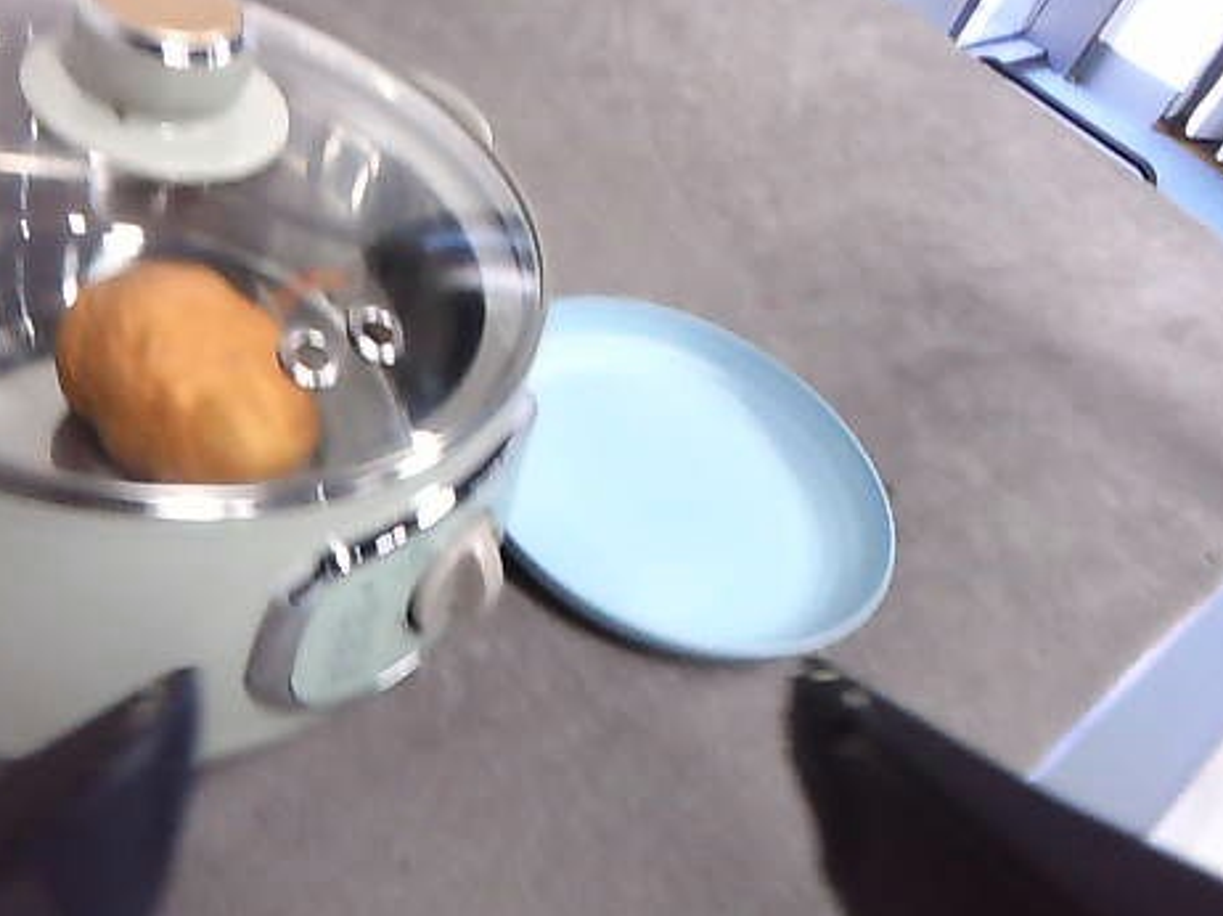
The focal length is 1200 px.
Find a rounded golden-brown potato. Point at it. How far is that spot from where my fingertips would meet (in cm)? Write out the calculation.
Where the fingertips would meet: pixel (498, 702), depth ≈ 13.3 cm
Rounded golden-brown potato: pixel (165, 353), depth ≈ 35.7 cm
Ahead = object depth - fingertip depth = 35.7 - 13.3 = 22.4 cm
Right of the fingertips ≈ -9.9 cm
Down from the fingertips ≈ -5.9 cm
Total distance = √(ahead² + right² + down²) = √(22.4² + (-9.9)² + (-5.9)²) = 25.2 cm
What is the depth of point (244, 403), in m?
0.353
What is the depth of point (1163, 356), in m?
0.749
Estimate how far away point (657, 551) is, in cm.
50.1
